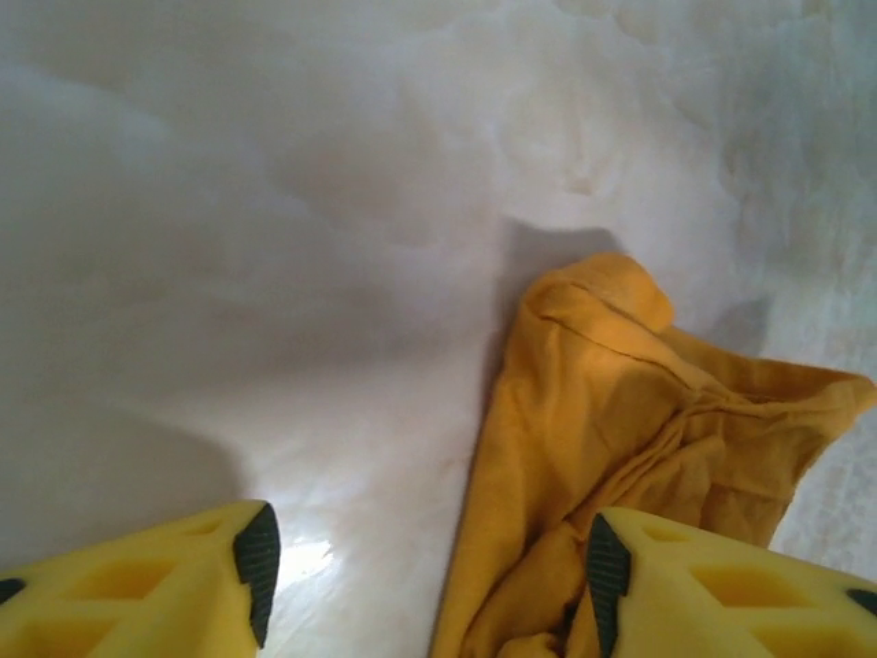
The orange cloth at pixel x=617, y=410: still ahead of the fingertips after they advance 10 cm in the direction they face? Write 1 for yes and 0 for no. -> 0
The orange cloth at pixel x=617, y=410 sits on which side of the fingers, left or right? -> Right
